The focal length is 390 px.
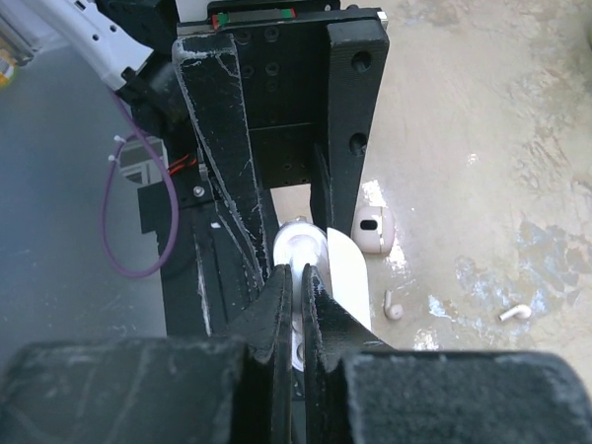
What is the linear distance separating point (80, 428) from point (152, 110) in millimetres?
414

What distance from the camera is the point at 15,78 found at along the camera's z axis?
62.7cm

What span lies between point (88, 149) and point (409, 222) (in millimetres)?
449

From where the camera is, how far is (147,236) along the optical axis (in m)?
0.481

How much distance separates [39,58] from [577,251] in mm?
812

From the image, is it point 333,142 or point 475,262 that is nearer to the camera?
point 333,142

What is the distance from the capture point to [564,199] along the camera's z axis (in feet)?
1.393

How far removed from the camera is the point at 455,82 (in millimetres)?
504

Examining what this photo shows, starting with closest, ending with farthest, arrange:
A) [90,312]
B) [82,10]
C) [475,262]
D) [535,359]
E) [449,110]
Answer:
1. [535,359]
2. [82,10]
3. [475,262]
4. [90,312]
5. [449,110]

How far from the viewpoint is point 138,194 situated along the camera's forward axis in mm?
503

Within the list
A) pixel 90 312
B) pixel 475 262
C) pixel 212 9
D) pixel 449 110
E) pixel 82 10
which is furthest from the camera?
pixel 449 110

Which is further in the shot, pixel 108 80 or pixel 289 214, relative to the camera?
pixel 289 214

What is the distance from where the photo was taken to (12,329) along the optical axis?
464mm

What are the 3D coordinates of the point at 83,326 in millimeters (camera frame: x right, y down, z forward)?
(-247, 121, 450)

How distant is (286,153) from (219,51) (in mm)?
71

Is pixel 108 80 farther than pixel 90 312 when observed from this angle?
No

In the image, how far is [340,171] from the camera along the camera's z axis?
0.159 metres

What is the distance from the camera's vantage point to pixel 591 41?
1.600ft

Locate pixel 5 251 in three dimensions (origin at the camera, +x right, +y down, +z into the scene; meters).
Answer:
(-0.380, 0.038, 0.507)

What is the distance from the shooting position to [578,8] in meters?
0.518

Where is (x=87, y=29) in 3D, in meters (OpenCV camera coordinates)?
(-0.188, -0.174, 0.349)

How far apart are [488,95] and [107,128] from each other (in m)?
0.522

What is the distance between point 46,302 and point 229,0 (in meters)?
0.467
